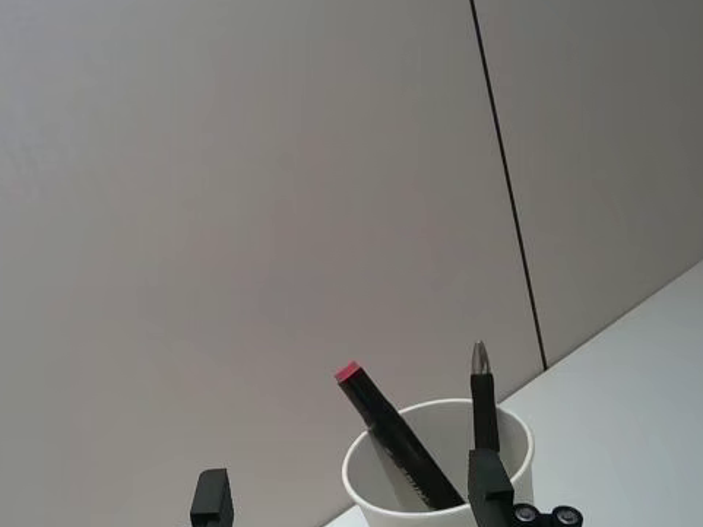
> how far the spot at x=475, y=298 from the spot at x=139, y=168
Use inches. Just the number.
11.0
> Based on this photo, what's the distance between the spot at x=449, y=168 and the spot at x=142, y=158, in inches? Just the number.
9.1
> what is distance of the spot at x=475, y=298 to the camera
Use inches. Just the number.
18.6
